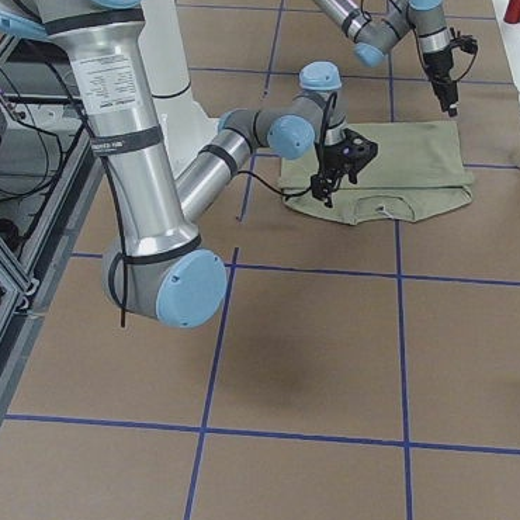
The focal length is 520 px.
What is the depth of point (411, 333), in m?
1.147
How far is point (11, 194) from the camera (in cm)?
236.7
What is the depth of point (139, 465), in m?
0.981
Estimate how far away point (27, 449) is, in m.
0.996
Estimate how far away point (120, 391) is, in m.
1.065
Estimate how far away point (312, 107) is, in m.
0.942
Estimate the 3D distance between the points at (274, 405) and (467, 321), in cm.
47.1
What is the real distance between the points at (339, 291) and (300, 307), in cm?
10.0
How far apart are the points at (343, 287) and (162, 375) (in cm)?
44.9
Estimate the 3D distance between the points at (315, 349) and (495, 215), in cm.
61.3
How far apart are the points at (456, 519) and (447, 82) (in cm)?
104.2
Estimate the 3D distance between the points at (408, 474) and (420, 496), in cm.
4.4
